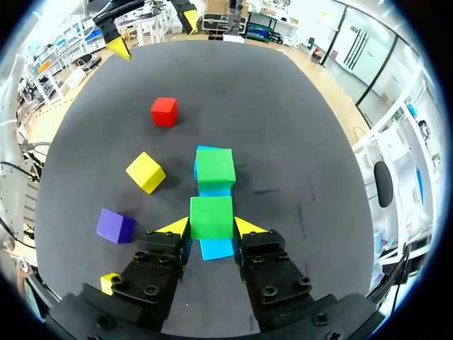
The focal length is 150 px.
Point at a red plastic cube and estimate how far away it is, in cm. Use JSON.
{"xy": [164, 110], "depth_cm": 18.2}
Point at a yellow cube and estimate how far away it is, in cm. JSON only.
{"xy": [145, 171], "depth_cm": 14.1}
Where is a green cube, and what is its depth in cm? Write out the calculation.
Position in the image: (211, 212)
Endpoints: (189, 218), (232, 217)
Size in pixels = sqrt((232 - 189)**2 + (218 - 217)**2) = 43 px
Real size ~ 2.7 cm
Depth = focal length * real size / size in pixels = 150 * 2.7 / 43 = 9.4 cm
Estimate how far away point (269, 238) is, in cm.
7.4
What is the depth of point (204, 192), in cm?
13.9
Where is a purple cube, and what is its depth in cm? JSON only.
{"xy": [115, 227], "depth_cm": 11.2}
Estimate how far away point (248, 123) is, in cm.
22.3
